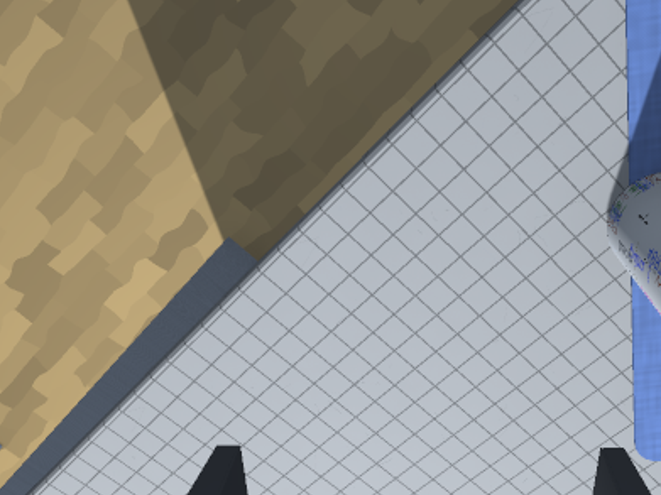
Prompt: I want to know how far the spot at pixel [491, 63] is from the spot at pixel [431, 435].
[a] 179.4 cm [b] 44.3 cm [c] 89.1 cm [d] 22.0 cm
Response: d

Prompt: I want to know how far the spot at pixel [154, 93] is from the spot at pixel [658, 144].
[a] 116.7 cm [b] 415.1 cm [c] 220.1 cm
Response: a

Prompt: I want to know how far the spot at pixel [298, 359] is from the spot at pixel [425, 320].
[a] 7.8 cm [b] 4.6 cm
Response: a

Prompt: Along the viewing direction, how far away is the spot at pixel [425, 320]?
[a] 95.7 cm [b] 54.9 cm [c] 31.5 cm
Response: c

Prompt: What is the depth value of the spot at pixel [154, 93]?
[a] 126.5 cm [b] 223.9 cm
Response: a

